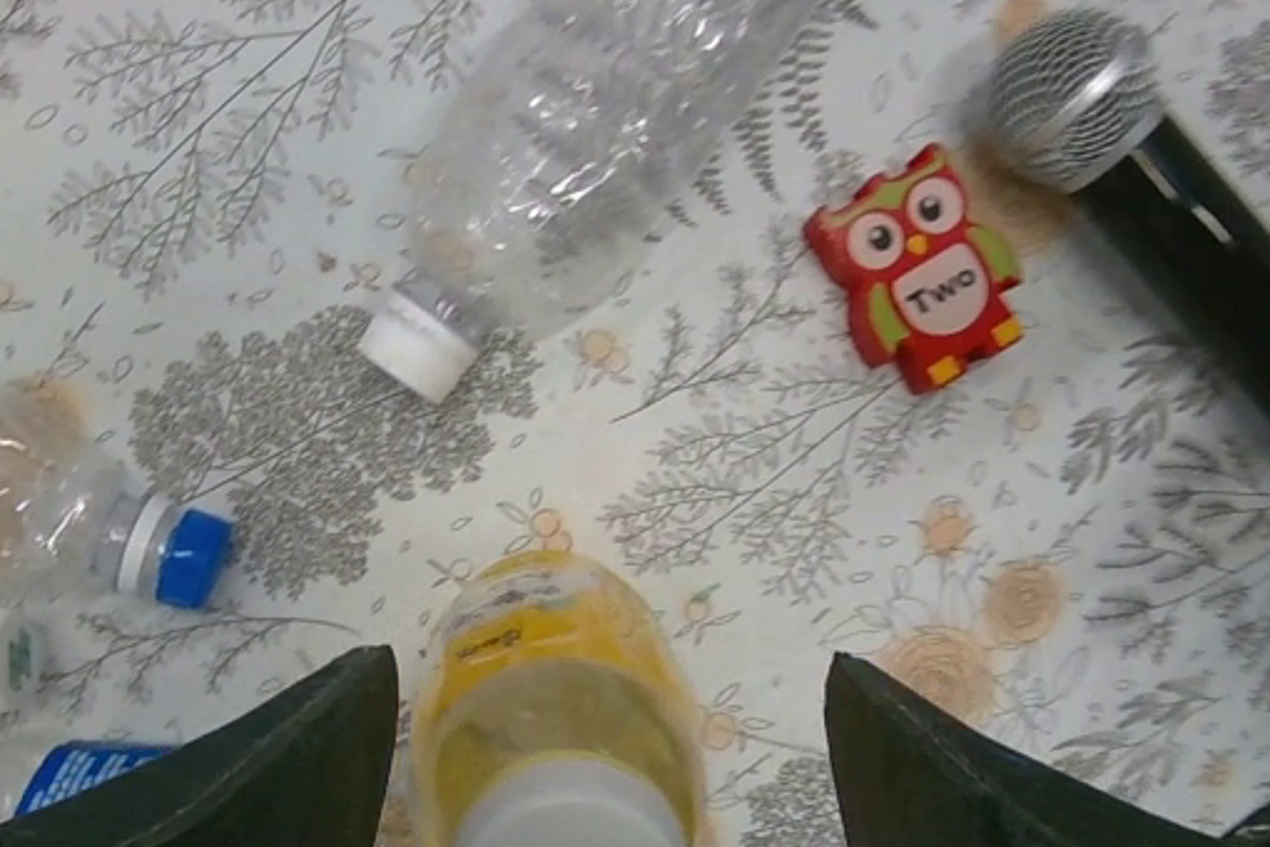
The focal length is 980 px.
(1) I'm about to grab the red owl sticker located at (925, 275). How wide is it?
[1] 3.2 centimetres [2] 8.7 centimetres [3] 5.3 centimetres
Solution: [3] 5.3 centimetres
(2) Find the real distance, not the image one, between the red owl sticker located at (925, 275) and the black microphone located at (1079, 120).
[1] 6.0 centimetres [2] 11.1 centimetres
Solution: [1] 6.0 centimetres
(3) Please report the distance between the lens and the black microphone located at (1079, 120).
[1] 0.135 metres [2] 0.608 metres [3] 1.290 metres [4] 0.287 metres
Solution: [4] 0.287 metres
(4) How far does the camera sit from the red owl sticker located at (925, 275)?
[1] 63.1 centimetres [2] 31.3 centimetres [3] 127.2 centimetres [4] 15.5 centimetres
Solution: [2] 31.3 centimetres
